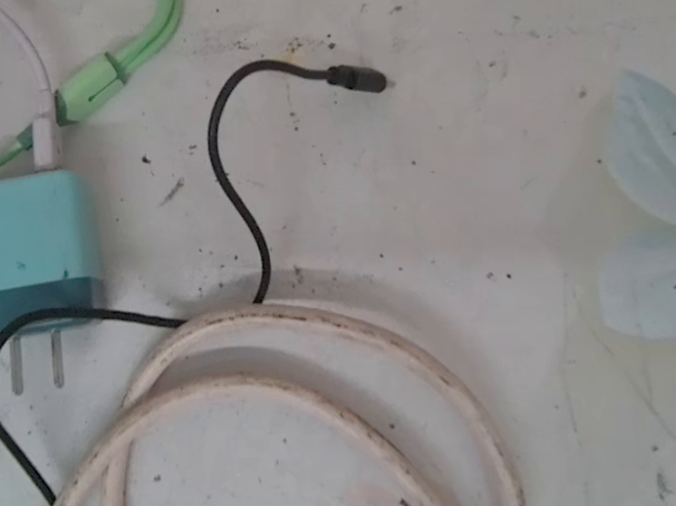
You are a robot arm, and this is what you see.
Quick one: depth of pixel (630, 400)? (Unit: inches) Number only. 9.1
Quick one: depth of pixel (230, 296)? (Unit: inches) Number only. 8.5
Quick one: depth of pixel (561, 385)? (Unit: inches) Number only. 9.0
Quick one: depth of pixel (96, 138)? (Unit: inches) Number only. 8.5
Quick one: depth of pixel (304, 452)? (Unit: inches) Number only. 8.4
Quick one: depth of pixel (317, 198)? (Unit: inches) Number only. 8.8
